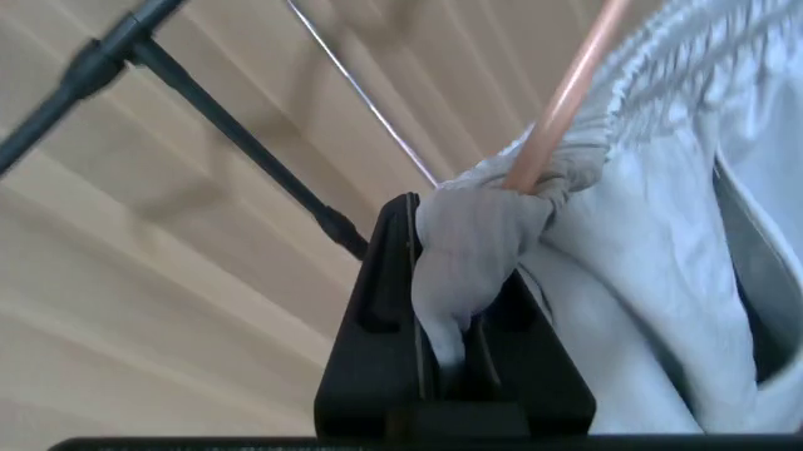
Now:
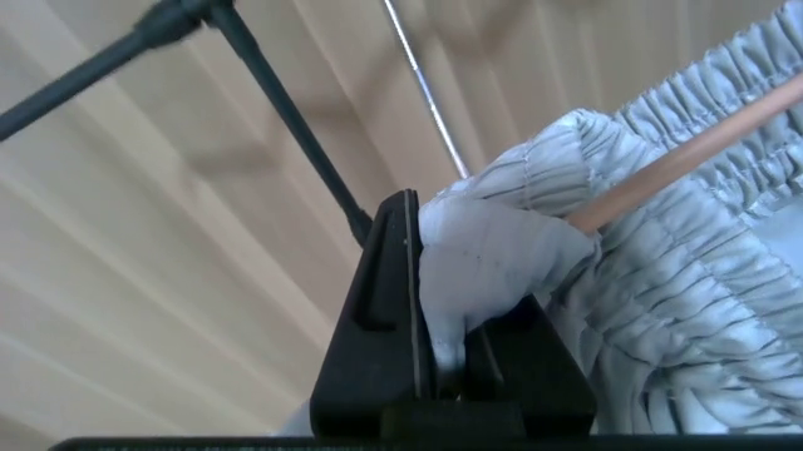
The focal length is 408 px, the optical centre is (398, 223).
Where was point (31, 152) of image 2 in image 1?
out of view
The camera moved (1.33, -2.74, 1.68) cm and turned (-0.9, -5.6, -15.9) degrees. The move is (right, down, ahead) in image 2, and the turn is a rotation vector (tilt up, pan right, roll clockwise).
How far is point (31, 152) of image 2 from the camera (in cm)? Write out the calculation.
Match in image 1: out of view, so can't triangulate
Estimated depth ≈ 58.6 cm
